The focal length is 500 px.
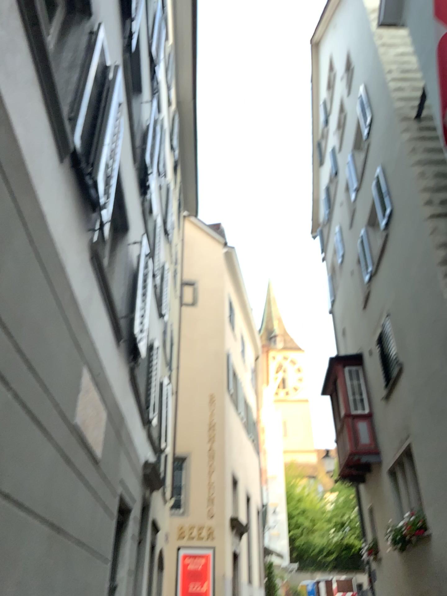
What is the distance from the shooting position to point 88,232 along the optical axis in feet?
12.0

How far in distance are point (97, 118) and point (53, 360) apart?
1.80 metres

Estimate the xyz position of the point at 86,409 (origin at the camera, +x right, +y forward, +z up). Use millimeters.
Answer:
(-1019, 3707, -835)

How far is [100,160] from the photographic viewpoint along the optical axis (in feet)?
12.1

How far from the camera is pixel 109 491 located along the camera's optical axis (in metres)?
4.45

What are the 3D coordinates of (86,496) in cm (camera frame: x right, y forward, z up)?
(-102, 370, -147)

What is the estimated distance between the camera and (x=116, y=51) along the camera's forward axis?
15.0ft

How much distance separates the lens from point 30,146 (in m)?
2.40

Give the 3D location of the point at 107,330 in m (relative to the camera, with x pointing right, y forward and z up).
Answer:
(-1.03, 4.40, -0.30)

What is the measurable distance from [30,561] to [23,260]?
1473mm

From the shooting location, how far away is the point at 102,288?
4.20 m

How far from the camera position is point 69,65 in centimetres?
327

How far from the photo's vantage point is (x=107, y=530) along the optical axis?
14.4 ft

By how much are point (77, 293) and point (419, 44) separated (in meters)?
2.88

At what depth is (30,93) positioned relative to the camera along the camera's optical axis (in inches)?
93.6
